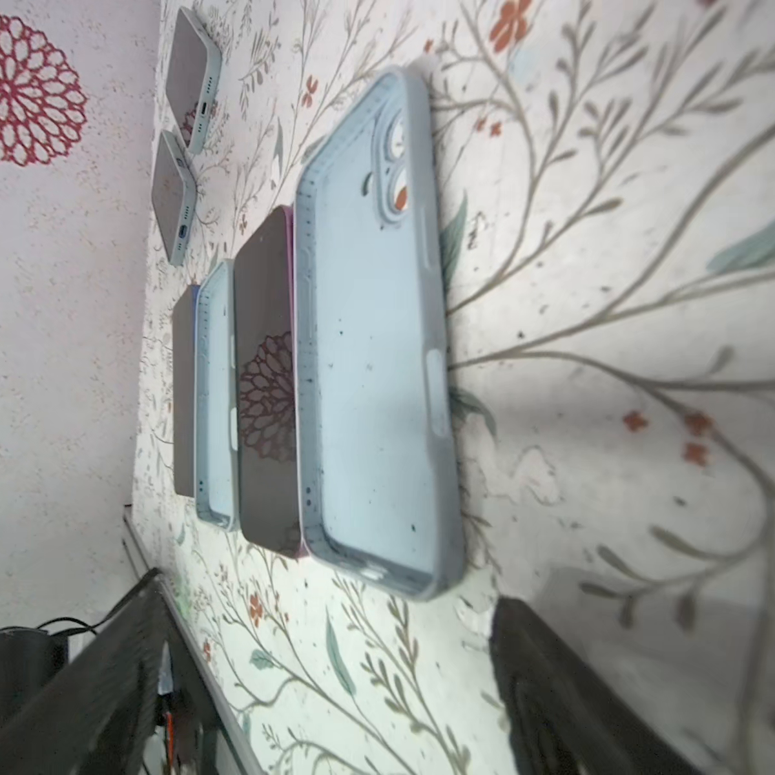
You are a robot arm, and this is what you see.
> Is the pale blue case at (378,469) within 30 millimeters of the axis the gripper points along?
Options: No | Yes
Yes
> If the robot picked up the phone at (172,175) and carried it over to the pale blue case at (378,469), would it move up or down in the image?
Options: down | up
down
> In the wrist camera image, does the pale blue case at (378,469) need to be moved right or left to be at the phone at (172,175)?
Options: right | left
left
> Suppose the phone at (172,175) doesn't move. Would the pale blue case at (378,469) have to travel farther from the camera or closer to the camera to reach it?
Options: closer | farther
farther
